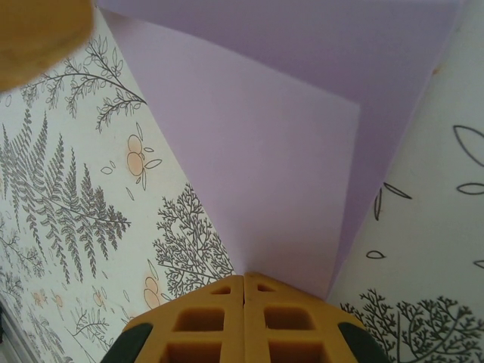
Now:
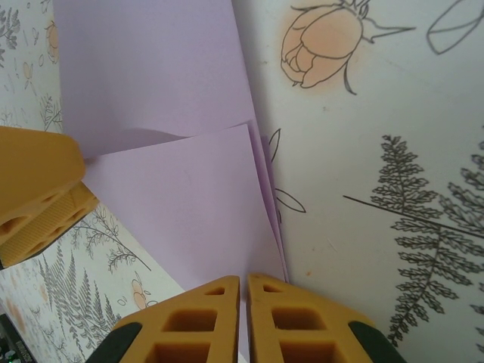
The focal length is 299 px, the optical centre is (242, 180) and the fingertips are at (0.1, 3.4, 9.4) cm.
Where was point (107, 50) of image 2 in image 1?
out of view
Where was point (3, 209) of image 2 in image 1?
out of view
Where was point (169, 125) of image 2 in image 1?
out of view
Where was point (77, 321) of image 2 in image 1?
[39, 206]
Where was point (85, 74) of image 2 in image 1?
out of view
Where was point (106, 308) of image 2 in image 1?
[83, 182]
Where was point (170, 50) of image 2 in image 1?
out of view
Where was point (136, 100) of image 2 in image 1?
out of view
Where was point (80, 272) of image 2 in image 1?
[53, 140]
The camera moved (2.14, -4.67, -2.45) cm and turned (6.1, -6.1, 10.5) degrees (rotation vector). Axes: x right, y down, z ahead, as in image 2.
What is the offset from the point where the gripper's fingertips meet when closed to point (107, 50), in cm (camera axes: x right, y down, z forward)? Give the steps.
Match in image 1: out of view, so can't triangulate
Depth ~ 11.2 cm
Right of the camera = (x - centre x) * depth / focal length = (107 - 242) * 11.2 / 299 = -5.1 cm
Down from the camera = (y - centre y) * depth / focal length = (50 - 180) * 11.2 / 299 = -4.9 cm
From the fingertips = (right, down, depth) - fingertips = (-5.1, -4.9, 11.2) - (0.1, 3.4, 9.4) = (-5.2, -8.3, 1.8) cm
Between the fingers? no
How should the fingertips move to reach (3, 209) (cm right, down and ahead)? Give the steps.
Match in image 1: out of view, so can't triangulate
Depth ~ 8.1 cm
Right of the camera = (x - centre x) * depth / focal length = (3 - 242) * 8.1 / 299 = -6.5 cm
Down from the camera = (y - centre y) * depth / focal length = (209 - 180) * 8.1 / 299 = 0.8 cm
From the fingertips = (right, down, depth) - fingertips = (-6.5, 0.8, 8.1) - (0.1, 3.4, 9.4) = (-6.6, -2.6, -1.3) cm
Between the fingers? no
